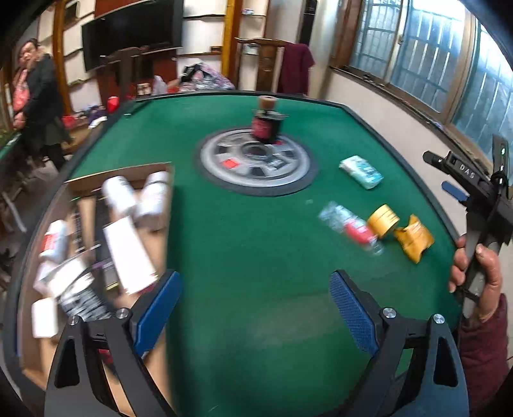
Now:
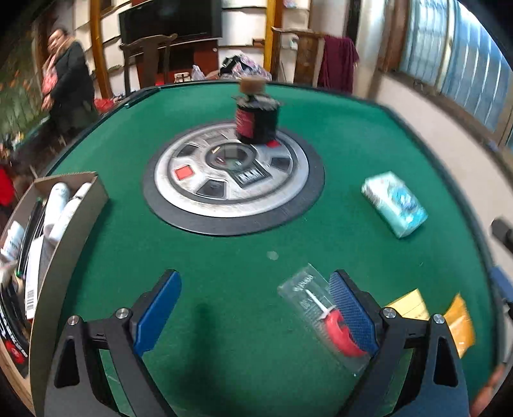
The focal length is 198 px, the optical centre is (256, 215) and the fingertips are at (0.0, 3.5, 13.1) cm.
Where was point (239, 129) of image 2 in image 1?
[258, 133]
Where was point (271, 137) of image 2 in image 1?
[276, 138]
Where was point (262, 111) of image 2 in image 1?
[275, 121]
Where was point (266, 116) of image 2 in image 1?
[276, 124]
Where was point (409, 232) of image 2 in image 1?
[373, 185]
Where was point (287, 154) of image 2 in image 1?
[291, 148]
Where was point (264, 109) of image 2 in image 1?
[277, 119]
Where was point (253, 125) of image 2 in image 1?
[270, 131]
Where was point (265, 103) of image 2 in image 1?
[276, 115]
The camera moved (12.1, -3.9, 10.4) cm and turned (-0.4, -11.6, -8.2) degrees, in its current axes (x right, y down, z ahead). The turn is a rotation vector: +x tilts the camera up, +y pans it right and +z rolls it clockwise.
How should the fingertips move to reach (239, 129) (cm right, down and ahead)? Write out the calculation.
Match in image 1: (258, 133)
Lens distortion: small
Corrected for the turn = (258, 133) rotated by (0.4, 11.6, 8.2) degrees = (311, 133)
Disparity in x = 311 − 239 = 72 px
Pixels from centre = 311 − 256 = 55 px
Depth = (focal length × move right − pixels from centre × move ahead) ÷ disparity = (198 × 12.1 − 55 × 10.4) ÷ 72 = (2395.8 − 572) ÷ 72 = 1823.8 ÷ 72 = 25.3 cm
Right of the camera ≈ -2.3 cm
Down from the camera ≈ -11.9 cm
Offset = (right, down, depth) − fingertips = (-2.3, -11.9, 25.3) − (0.0, 3.5, 13.1) = (-2.3, -15.4, 12.2) cm
Between the fingers? no
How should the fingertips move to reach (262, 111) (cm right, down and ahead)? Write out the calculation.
Match in image 1: (275, 121)
Lens distortion: too large to triangulate
Depth ≈ 21.9 cm
Right of the camera ≈ 0.7 cm
Down from the camera ≈ -12.8 cm
Offset = (right, down, depth) − fingertips = (0.7, -12.8, 21.9) − (0.0, 3.5, 13.1) = (0.7, -16.3, 8.8) cm
Between the fingers? no
